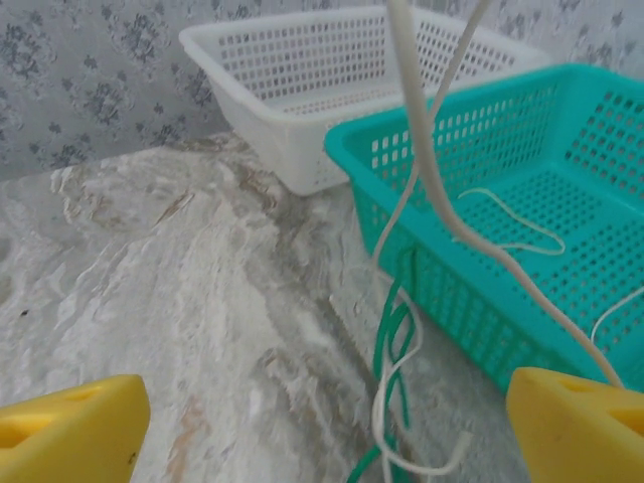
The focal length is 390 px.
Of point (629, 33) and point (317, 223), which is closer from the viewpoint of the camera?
point (317, 223)

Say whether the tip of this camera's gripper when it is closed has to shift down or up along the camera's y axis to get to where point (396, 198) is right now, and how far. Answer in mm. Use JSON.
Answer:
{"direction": "up", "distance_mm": 61}

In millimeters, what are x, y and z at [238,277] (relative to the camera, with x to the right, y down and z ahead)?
(-68, 28, 318)

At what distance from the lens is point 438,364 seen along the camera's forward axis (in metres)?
0.272

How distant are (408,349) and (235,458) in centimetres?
13.3

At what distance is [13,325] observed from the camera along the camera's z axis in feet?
0.902

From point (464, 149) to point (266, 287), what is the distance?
22.5 centimetres

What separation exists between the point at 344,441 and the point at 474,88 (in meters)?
0.310

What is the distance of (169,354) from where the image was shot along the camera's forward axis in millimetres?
266

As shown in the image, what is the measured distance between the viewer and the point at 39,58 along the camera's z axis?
1.297 ft

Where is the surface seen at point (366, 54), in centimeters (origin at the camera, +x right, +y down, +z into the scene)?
(6.3, -27.3, 56.9)

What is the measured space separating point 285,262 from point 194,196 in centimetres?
12.5

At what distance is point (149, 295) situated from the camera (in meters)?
0.301

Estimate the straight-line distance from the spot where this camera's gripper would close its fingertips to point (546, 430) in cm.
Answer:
4.7

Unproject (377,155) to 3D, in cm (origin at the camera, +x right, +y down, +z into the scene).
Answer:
(4.3, -6.9, 31.2)

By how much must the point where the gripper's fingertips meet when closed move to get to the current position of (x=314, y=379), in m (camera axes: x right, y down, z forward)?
(-0.007, 0.056, 0.166)

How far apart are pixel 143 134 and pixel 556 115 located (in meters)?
0.493

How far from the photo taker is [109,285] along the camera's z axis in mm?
305

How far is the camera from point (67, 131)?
0.451m

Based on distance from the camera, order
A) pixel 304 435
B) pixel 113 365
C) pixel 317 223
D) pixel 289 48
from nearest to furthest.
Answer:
1. pixel 304 435
2. pixel 113 365
3. pixel 317 223
4. pixel 289 48

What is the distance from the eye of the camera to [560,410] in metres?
0.074

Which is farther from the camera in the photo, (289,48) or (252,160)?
(289,48)

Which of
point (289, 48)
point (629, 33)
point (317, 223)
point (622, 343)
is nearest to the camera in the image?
point (622, 343)

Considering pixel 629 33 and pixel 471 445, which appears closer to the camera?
pixel 471 445

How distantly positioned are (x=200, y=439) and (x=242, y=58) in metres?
0.421

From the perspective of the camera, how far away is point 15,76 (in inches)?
15.53

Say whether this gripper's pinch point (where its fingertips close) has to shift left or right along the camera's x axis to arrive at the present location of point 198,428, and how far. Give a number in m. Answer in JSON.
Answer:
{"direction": "left", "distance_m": 0.076}
